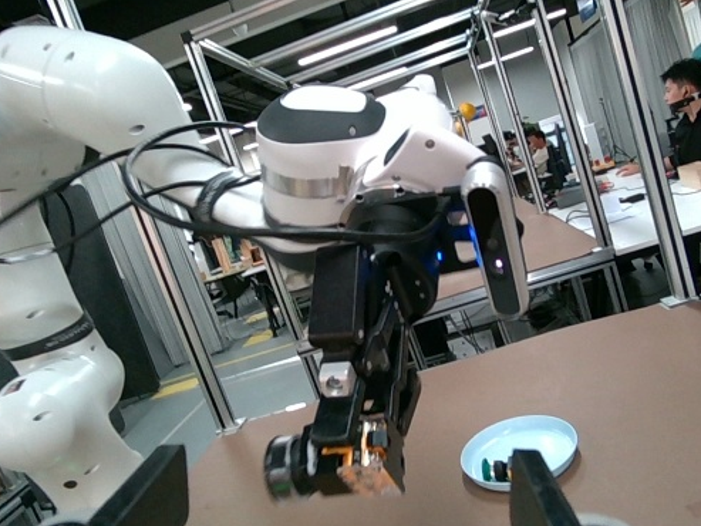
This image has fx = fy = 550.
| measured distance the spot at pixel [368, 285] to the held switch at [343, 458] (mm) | 125 |
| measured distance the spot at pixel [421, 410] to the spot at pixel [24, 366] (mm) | 723 |
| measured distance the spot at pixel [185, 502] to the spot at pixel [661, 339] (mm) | 1144 |
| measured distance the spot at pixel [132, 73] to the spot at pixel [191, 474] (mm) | 976 |
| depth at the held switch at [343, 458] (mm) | 387 |
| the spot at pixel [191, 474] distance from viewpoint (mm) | 1242 |
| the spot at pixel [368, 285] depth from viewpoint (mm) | 415 |
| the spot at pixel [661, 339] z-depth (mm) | 1069 |
